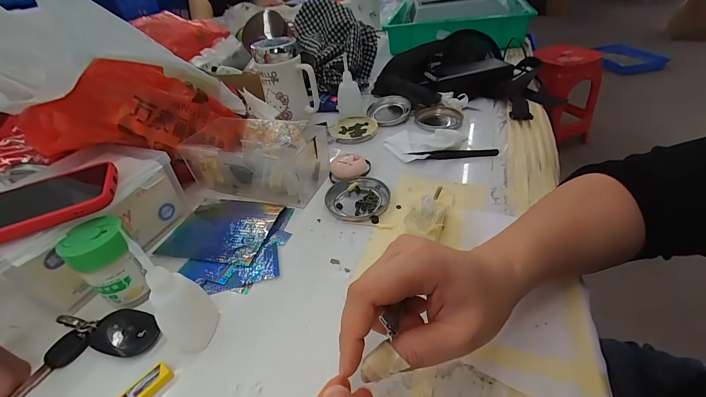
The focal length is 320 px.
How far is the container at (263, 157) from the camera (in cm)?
43.5
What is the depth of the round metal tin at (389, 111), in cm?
56.5
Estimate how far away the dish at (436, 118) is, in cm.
54.0
